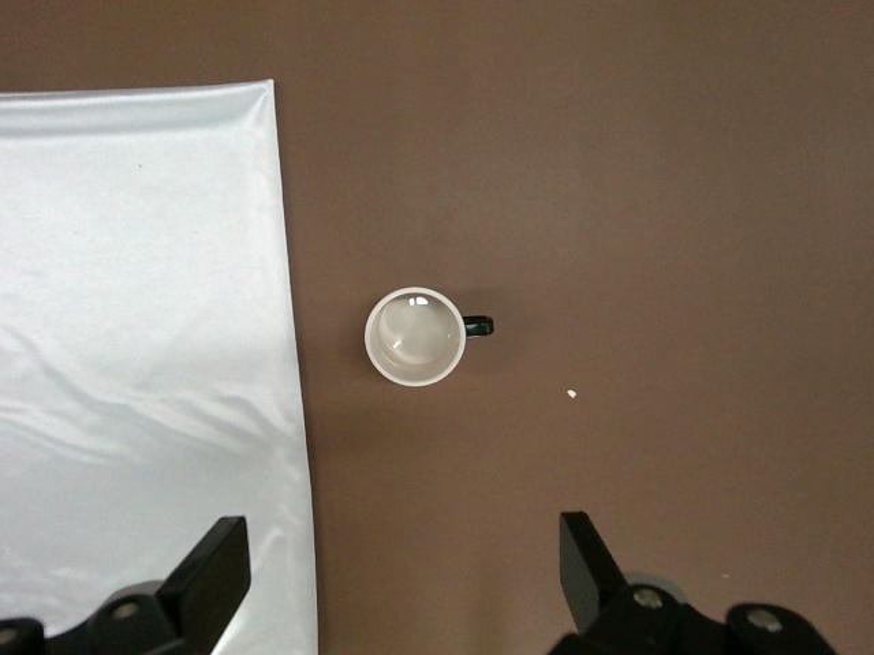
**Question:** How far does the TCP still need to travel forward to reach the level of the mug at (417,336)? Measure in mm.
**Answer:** 418 millimetres

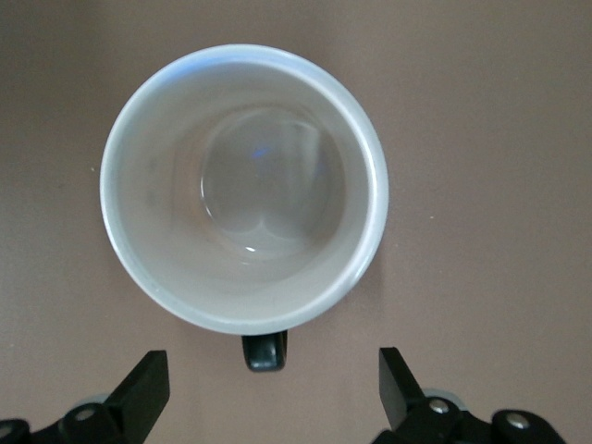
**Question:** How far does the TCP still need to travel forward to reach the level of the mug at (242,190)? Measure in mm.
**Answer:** 47 millimetres

